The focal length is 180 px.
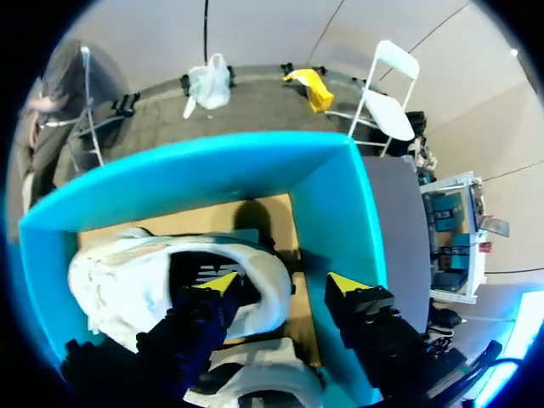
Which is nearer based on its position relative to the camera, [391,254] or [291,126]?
[391,254]

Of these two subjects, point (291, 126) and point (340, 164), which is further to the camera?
point (291, 126)

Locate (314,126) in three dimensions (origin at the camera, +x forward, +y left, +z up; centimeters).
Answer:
(119.9, -22.5, 60.6)

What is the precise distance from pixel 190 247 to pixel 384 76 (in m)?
2.11

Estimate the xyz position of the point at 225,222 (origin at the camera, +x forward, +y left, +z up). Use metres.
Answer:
(0.204, 0.069, -0.016)

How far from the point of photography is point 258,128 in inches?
42.44

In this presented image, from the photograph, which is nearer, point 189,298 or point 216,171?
point 189,298

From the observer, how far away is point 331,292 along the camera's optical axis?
0.09 meters

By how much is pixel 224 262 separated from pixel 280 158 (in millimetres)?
107

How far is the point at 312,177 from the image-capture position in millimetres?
156

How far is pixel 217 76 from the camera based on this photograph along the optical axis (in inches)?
33.00

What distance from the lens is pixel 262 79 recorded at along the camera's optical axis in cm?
115.3

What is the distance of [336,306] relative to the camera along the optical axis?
0.280 ft

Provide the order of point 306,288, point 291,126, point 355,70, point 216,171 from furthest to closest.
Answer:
point 355,70
point 291,126
point 306,288
point 216,171

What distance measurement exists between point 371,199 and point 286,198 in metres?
0.14

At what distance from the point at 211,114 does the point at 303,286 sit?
1.19 m

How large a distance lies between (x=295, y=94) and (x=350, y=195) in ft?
4.64

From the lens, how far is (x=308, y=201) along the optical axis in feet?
0.57

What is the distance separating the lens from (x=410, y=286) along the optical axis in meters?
0.28

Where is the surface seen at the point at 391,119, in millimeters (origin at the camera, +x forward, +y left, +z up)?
(847, -652, 545)

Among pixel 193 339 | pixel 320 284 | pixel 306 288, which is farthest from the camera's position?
pixel 306 288

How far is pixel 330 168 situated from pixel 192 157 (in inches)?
3.65

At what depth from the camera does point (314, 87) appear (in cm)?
107.7
